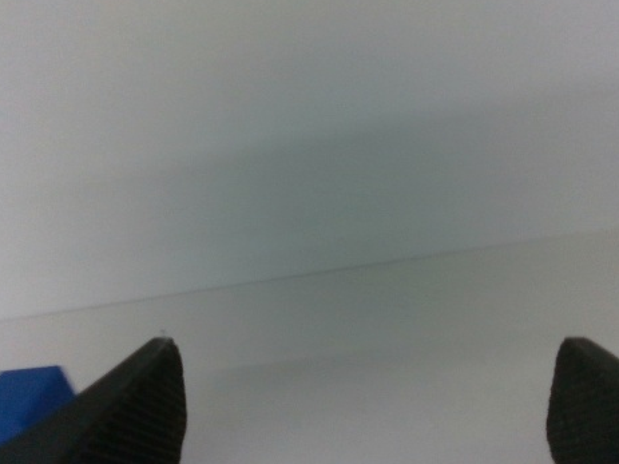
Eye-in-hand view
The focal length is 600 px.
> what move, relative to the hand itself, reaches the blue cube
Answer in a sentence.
Relative to the gripper's fingertips, the blue cube is positioned 20.3 centimetres to the left, 16.5 centimetres down and 21.0 centimetres forward.
